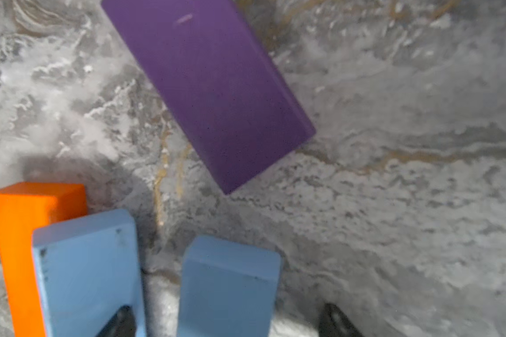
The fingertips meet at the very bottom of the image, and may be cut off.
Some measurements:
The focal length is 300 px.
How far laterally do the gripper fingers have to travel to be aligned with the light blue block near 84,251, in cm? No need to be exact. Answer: Just about 4 centimetres to the left.
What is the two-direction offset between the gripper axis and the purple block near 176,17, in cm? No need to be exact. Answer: Move 1 centimetre to the left and 8 centimetres up.
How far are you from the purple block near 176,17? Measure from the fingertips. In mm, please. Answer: approx 86 millimetres
